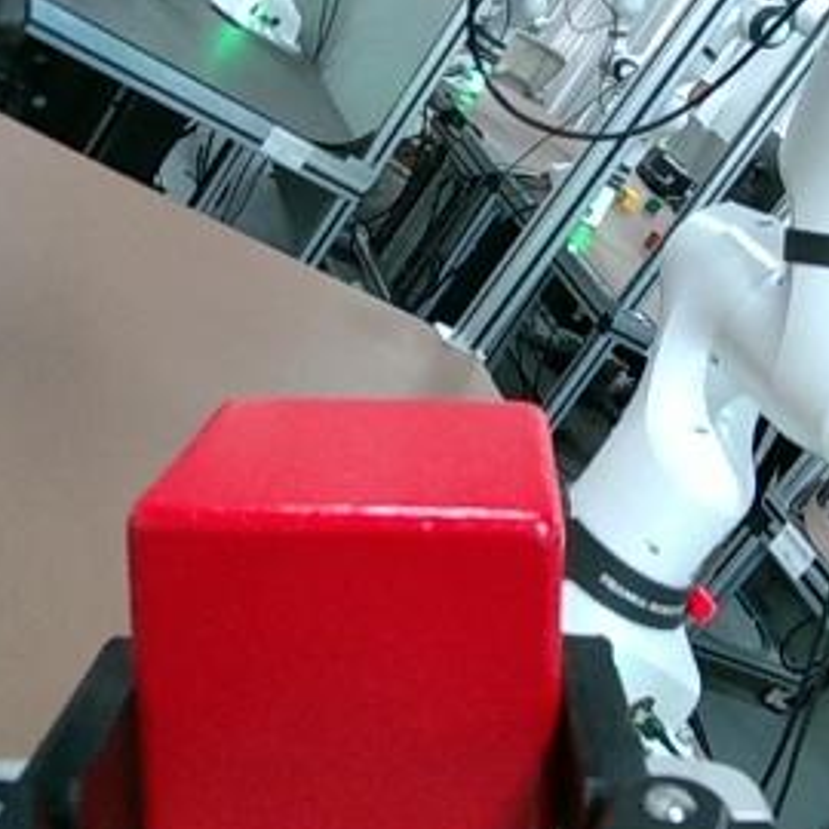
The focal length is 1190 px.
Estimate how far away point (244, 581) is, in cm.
13.5
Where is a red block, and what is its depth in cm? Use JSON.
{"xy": [345, 560], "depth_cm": 13.5}
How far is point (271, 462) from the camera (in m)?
0.15
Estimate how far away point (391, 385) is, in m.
1.33
